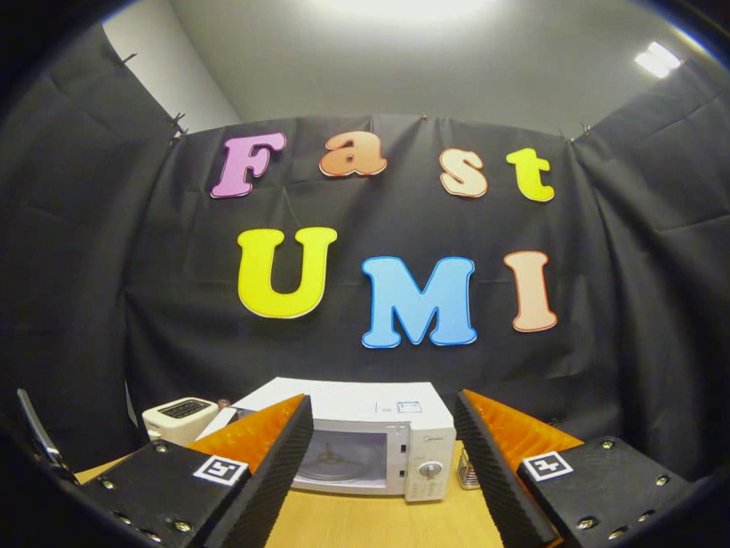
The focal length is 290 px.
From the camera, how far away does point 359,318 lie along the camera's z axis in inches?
31.93

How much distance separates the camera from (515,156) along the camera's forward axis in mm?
919

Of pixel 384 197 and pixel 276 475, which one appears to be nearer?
pixel 276 475

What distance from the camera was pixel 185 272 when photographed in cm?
84.1

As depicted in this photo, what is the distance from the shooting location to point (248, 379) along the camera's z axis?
0.778 meters

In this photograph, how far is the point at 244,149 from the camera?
0.932 meters

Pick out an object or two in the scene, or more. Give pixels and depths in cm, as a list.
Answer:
- microwave [380, 438]: 44.4 cm

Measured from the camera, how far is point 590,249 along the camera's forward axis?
30.78 inches

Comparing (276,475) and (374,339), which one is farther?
(374,339)

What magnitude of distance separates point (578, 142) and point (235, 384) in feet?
5.596

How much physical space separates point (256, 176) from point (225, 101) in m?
1.900

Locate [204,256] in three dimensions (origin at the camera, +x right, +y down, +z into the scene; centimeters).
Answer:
(-54.5, -6.7, 85.2)

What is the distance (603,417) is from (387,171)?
125.1cm

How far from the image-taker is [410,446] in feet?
1.286

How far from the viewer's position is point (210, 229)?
0.872 m

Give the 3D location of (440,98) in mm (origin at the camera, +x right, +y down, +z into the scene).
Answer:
(570, -1583, 1794)

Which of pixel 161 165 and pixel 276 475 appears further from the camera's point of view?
pixel 161 165

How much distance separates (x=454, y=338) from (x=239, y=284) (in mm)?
685
